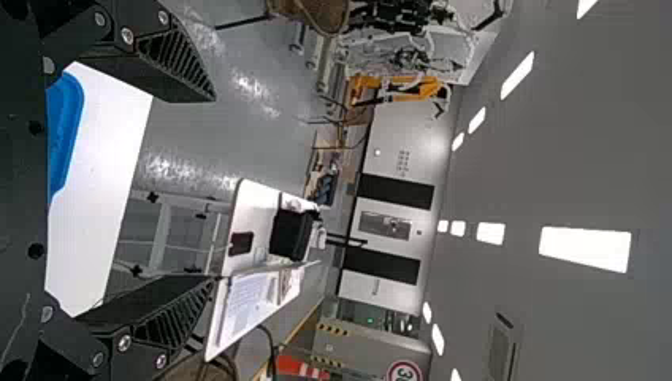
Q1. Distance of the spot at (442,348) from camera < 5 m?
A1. No

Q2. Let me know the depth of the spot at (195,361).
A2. Close to 1.56 m.

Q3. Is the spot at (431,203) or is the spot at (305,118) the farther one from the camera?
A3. My answer is the spot at (431,203).

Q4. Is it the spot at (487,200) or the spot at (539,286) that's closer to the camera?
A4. The nearer one is the spot at (539,286).

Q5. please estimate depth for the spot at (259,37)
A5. It's about 2.58 m away.

